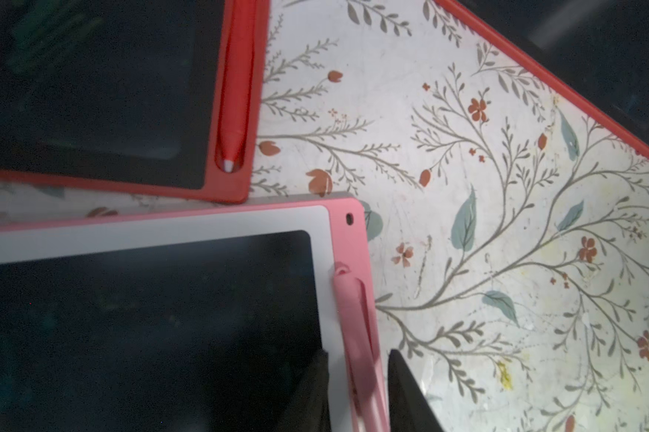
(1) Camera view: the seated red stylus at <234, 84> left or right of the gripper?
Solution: left
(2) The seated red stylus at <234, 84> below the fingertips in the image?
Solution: no
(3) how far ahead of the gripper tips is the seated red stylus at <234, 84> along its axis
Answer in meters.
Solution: 0.05 m
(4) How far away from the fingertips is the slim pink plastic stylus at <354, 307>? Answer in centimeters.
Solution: 2 cm
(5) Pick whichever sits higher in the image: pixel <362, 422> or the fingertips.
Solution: the fingertips
